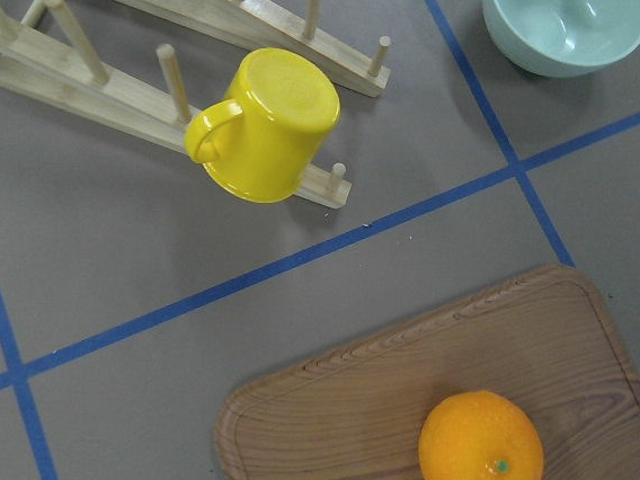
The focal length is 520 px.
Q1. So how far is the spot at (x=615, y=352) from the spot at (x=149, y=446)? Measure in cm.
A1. 33.8

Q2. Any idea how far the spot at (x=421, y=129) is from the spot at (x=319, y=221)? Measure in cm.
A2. 11.5

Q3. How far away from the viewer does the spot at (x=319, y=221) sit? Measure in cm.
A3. 39.4

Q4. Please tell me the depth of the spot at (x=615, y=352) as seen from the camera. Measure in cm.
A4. 38.7

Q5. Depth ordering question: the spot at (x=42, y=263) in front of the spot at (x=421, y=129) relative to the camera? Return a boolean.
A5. True

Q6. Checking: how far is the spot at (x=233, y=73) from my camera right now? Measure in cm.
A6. 40.7

